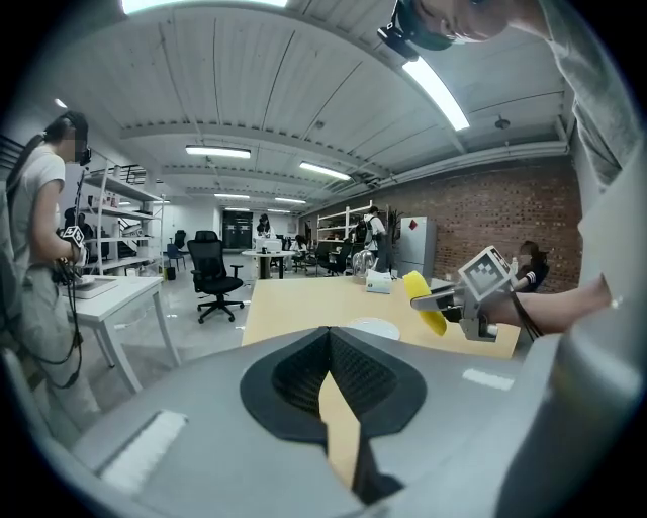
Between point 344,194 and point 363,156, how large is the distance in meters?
1.913

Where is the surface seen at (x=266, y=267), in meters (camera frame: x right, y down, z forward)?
(-1.120, 0.261, 2.788)

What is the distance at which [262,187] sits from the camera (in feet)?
15.232

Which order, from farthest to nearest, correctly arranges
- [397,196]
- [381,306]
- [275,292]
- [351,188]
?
[351,188]
[397,196]
[275,292]
[381,306]

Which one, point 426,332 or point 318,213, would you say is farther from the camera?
point 318,213

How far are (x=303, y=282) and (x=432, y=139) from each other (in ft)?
10.032

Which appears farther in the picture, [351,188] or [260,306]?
[351,188]

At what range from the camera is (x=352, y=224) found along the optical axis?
4380 millimetres

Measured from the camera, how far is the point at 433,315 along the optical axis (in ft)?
0.862

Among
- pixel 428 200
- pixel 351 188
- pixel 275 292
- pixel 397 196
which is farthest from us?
pixel 351 188

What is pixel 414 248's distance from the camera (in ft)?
8.112

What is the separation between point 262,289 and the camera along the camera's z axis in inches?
28.46

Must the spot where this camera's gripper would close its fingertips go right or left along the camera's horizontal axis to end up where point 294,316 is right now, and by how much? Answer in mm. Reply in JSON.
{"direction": "left", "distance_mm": 112}

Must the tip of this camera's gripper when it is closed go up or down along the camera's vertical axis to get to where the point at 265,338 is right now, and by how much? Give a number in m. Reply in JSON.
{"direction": "down", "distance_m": 0.168}

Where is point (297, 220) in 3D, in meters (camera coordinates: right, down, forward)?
(-1.049, -1.304, 5.704)

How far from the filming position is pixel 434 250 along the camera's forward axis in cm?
257.1

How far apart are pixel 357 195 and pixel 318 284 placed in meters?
4.301

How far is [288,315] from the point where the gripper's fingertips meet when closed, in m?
0.437

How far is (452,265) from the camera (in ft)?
7.649

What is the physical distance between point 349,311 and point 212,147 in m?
3.041

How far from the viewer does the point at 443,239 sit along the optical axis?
2483 millimetres

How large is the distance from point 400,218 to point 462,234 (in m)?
1.424

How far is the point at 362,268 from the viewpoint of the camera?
0.922 meters

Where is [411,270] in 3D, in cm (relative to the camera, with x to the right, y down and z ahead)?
(156.9, 30.2, 252.1)

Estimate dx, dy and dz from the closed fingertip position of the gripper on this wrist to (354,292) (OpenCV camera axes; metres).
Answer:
(0.141, 0.145, 0.641)

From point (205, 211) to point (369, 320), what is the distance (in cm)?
619.9

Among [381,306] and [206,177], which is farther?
[206,177]
